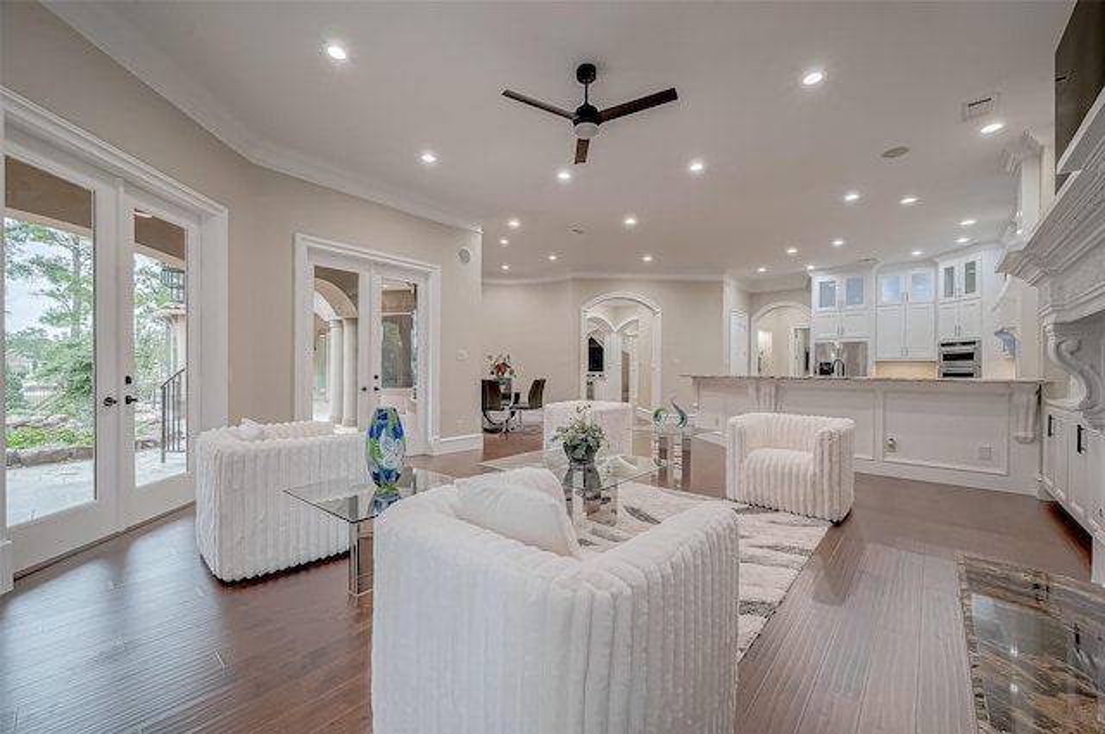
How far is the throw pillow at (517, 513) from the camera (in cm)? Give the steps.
Edge pixels: (454, 487), (571, 521)
Actual span ≈ 33.2 cm
Span in the image = √((571 - 454)² + (521 - 487)²) = 122 px
Focal length ≈ 460 px
Depth = focal length · actual span / span in the image = 460 · 33.2 / 122 = 125.2 cm
